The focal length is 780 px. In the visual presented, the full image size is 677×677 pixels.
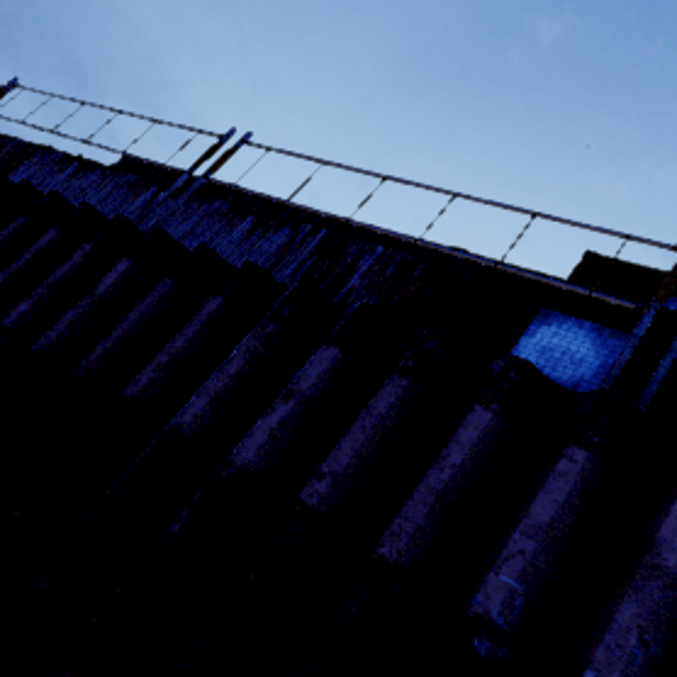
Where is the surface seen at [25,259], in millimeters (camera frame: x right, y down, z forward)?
(-2485, -632, 6059)

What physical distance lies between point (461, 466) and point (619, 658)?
1.06 m

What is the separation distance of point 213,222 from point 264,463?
627 centimetres

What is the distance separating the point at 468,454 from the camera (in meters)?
3.78

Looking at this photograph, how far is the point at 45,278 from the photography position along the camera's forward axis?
606 centimetres

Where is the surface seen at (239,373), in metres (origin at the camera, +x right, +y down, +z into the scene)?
(-0.59, 0.20, 4.59)

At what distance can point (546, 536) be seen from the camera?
11.2ft

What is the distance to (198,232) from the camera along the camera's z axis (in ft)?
32.4

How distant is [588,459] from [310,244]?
5.89 m

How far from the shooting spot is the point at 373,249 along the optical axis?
8.68 meters

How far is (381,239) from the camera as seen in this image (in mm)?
8832

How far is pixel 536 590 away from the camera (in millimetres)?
3337

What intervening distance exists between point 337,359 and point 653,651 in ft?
6.98

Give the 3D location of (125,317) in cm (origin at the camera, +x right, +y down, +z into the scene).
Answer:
(-145, -15, 521)

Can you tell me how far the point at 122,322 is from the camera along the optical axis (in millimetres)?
5184

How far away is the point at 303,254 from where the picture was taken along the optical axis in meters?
8.98

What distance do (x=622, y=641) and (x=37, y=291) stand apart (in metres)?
4.53
